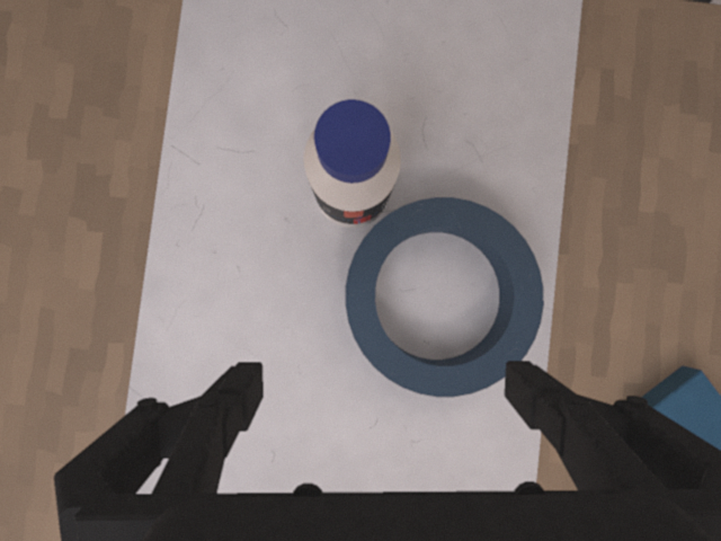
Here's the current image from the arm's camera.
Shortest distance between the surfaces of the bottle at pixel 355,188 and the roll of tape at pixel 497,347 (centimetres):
0.4 cm
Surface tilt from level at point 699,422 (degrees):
0°
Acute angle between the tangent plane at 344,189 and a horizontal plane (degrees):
64°
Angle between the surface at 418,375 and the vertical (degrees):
90°
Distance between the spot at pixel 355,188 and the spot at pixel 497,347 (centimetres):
12.0 cm
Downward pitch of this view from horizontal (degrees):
87°
